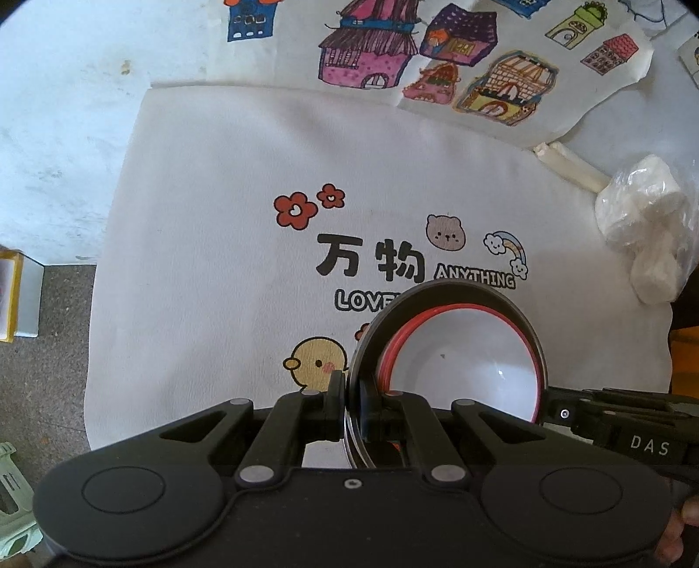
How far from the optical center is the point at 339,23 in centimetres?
18.7

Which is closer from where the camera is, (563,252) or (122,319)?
(122,319)

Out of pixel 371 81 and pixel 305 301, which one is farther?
pixel 371 81

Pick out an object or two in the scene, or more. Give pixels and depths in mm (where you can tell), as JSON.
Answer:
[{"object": "steel plate", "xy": [450, 291], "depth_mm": 160}, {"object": "pale stick", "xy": [568, 164], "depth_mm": 320}, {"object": "white printed cloth", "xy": [227, 227], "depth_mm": 220}, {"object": "floor", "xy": [43, 350]}]

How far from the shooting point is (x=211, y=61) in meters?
0.21

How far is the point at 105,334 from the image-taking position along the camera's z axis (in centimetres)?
18.2

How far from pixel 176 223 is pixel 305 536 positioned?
22.7cm

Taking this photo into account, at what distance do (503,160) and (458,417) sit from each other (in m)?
0.32

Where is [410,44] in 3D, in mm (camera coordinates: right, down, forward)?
(48, -212, 208)

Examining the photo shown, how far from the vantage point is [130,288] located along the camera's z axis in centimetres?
19.4

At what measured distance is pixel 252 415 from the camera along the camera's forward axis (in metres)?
0.10

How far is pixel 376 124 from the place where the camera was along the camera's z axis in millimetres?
271

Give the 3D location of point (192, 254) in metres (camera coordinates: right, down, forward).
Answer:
(-0.113, -0.031, 0.210)

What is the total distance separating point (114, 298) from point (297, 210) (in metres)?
0.15

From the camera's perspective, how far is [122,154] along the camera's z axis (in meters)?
0.31

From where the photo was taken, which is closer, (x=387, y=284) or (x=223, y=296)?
(x=223, y=296)

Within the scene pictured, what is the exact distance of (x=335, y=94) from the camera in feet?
0.87

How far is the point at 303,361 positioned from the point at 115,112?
32.8 cm
